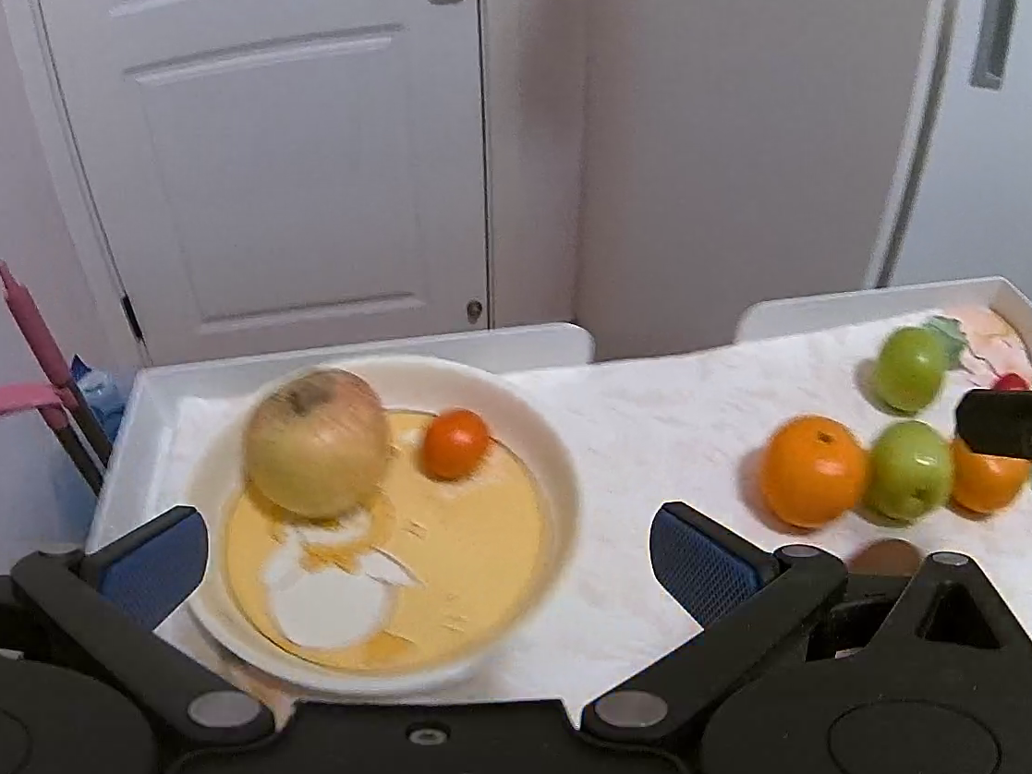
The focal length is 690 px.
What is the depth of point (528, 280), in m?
1.43
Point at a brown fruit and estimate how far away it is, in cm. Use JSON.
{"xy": [887, 558], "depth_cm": 26.1}
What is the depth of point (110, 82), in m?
1.05
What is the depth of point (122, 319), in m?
1.36
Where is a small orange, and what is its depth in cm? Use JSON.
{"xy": [455, 442], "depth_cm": 34.1}
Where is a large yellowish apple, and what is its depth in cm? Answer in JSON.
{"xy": [319, 442], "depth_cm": 30.4}
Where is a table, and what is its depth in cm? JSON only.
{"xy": [624, 445], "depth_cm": 37.2}
